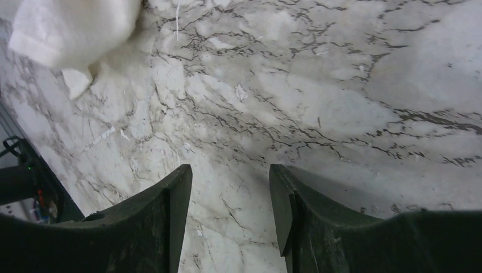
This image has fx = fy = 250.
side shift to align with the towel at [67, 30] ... Left: 12 centimetres.
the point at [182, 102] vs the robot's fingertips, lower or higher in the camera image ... Higher.
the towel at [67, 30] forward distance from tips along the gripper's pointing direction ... 9 centimetres.
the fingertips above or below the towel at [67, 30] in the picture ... Below.
